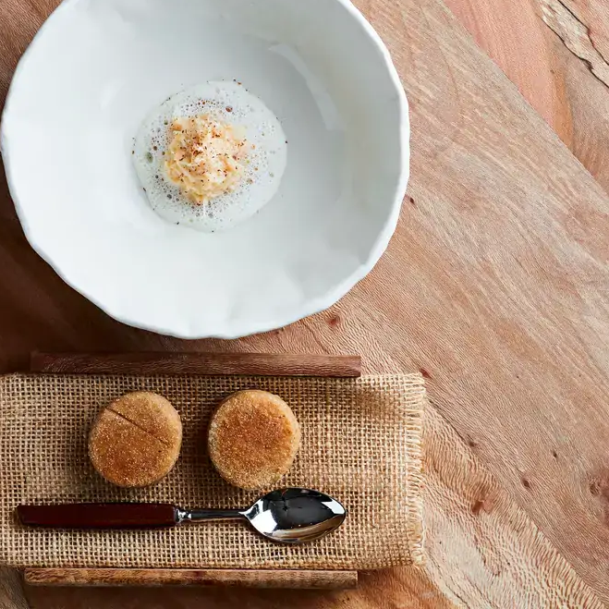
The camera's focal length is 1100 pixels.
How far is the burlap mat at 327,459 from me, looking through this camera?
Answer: ~63.4 cm
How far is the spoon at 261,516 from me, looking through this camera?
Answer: ~62.9 cm
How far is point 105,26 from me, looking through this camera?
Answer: ~60.5 cm
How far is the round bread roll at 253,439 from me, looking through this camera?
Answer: ~61.5 cm
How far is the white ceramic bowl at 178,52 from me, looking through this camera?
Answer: ~64.7 cm
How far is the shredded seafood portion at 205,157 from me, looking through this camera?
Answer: ~63.5 cm
